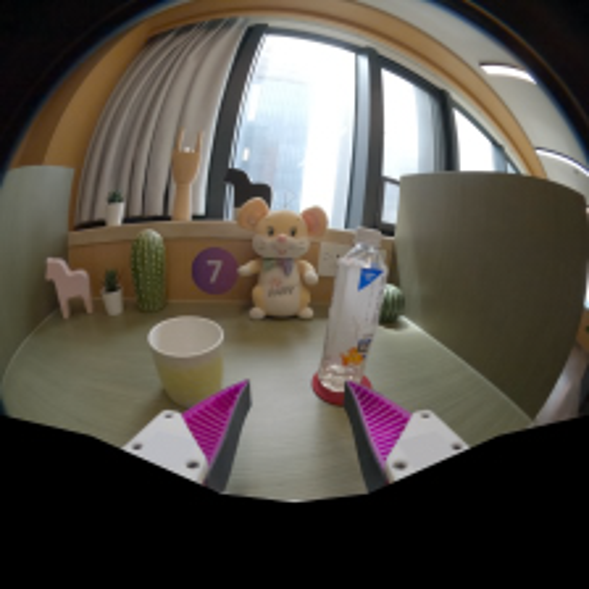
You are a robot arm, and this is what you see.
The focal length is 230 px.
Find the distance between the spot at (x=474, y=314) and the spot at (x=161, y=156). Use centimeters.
About 103.9 centimeters.
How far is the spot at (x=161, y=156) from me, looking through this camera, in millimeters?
The spot at (x=161, y=156) sits about 616 millimeters away.
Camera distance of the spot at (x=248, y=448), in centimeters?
Maybe 19.6 centimeters.
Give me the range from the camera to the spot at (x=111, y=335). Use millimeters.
It's 337 millimeters away.
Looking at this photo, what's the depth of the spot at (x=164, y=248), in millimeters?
Maybe 447 millimeters.
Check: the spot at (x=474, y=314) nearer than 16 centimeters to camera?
no
